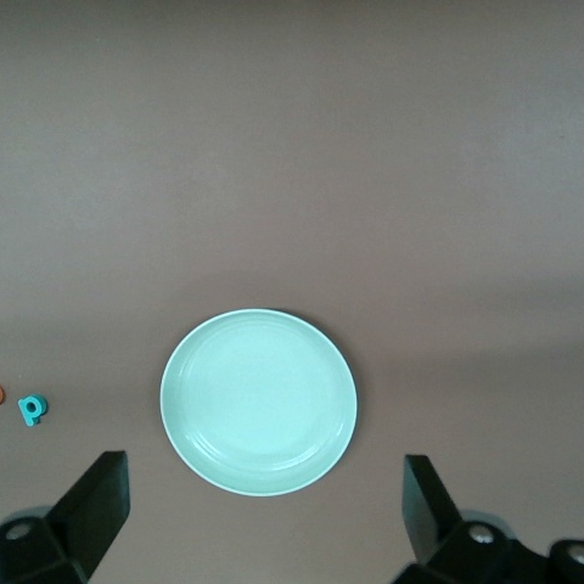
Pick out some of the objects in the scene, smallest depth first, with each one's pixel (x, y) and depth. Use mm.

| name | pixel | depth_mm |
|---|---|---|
| turquoise plate | [256, 402] | 492 |
| blue plastic piece | [33, 406] | 510 |

